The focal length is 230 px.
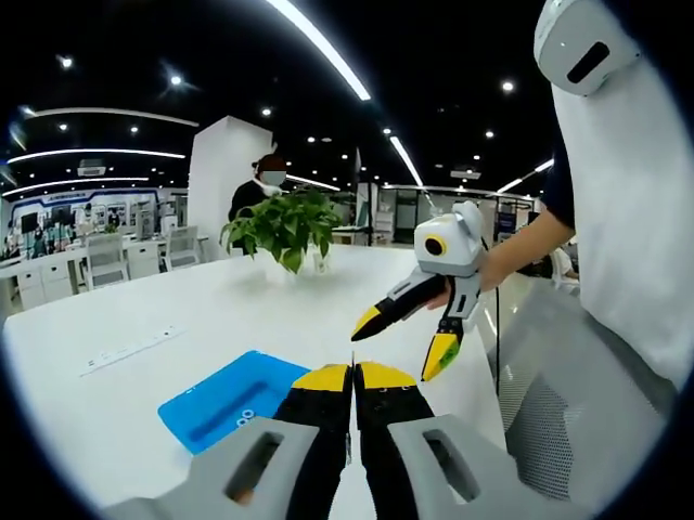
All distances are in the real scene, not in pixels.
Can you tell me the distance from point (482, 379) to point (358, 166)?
1.951m

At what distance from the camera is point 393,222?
5.327 meters

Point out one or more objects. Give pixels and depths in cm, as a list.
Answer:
- container [222,403]: 20.4 cm

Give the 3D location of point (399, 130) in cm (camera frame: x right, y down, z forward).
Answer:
(92.0, -244.5, 376.7)

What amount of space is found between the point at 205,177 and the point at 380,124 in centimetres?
307.0

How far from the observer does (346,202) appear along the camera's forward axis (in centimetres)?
504.0

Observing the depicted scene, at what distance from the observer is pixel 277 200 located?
73.5 centimetres

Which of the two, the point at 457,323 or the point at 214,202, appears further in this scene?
the point at 214,202

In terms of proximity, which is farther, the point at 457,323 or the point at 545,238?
the point at 545,238

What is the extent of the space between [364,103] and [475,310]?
12.101ft

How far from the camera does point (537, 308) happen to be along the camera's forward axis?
2.518 m

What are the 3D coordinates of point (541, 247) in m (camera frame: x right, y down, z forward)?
(0.265, -0.017, 0.236)

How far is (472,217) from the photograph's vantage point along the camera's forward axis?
22.5 cm

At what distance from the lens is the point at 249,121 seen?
3.096 meters

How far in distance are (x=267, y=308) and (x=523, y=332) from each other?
105.14 inches

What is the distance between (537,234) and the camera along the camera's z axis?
236mm

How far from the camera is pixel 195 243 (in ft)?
7.869

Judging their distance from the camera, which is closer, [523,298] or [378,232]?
[523,298]
